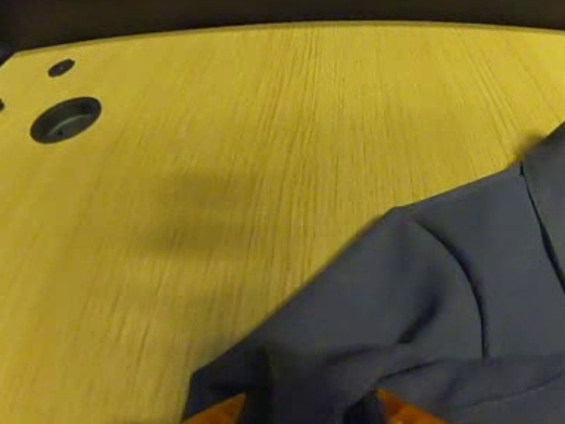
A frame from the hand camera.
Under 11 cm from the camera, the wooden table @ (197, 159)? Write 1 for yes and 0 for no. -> 0
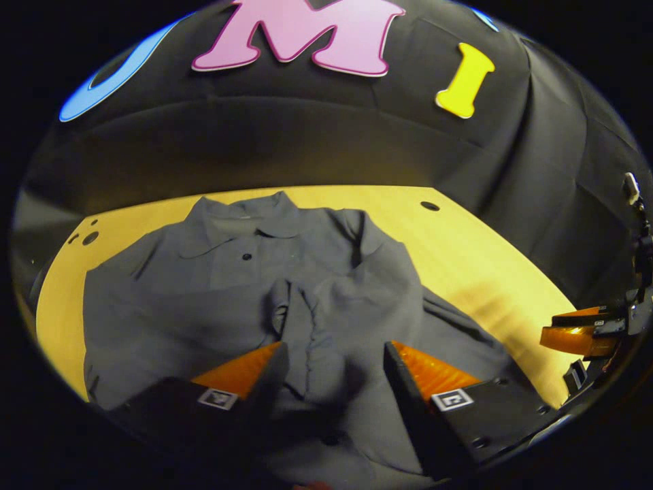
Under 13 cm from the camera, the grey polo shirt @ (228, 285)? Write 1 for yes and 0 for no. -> 0
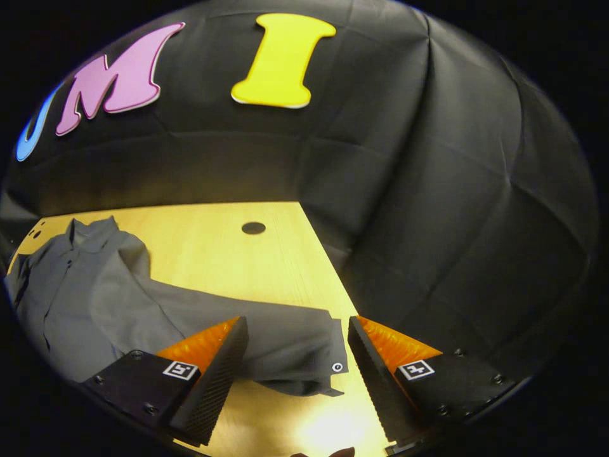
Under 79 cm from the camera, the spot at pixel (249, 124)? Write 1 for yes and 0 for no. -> 1
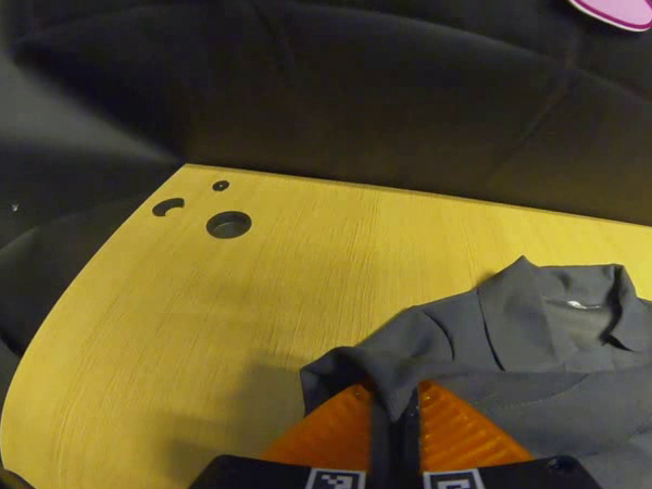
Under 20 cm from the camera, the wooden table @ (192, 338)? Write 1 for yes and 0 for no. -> 0
